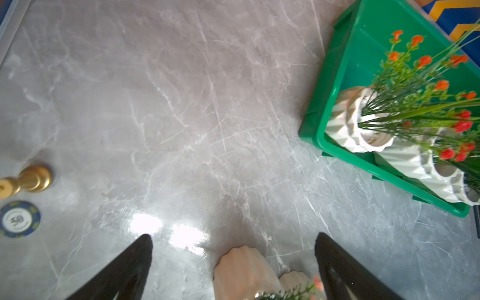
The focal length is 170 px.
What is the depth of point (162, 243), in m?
0.239
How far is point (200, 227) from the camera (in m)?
0.251
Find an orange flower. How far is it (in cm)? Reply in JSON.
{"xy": [425, 59], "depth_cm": 14.6}
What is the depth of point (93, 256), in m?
0.218
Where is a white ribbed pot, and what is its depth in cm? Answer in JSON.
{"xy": [360, 140], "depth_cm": 21.6}
